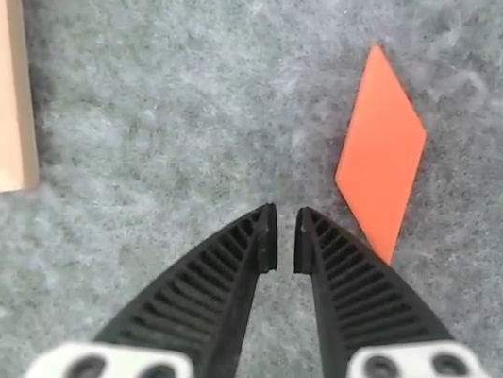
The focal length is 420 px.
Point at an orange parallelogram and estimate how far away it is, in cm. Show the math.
Location: (379, 157)
Edges: (344, 143), (419, 164)
Apparent size = sqrt((419 - 344)**2 + (164 - 143)**2) = 78 px
Real size ~ 2.6 cm
Distance from the camera = focal length * real size / apparent size = 420 * 2.6 / 78 = 14.0 cm
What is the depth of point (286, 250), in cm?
15.1
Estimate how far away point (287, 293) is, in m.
0.151
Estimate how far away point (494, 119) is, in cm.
15.5
